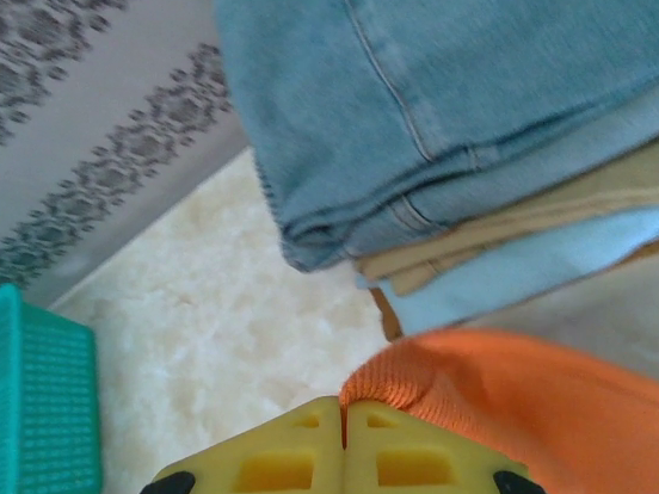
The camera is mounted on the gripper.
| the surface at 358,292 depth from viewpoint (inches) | 15 |
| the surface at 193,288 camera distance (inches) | 19 |
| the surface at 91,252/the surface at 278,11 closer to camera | surface at 278,11 |
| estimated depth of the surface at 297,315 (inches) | 16 |
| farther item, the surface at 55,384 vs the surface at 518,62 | surface at 55,384 |
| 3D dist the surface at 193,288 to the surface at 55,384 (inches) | 7 |
